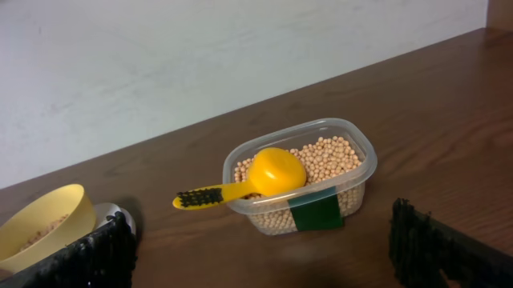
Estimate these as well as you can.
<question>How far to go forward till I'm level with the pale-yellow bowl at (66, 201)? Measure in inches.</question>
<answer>8.9 inches</answer>
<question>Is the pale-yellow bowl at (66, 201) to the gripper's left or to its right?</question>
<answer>left</answer>
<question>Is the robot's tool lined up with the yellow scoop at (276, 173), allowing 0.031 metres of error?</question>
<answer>no</answer>
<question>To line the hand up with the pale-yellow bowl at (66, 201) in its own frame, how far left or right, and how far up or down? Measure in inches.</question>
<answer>left 10.6 inches, down 6.2 inches</answer>
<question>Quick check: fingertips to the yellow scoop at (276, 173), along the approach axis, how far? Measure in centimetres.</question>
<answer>16.1 centimetres</answer>
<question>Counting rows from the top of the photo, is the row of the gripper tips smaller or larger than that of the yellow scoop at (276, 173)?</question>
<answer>larger</answer>
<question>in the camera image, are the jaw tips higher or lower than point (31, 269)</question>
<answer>higher</answer>
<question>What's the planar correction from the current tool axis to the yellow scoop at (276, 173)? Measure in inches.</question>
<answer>right 0.9 inches, down 2.7 inches</answer>
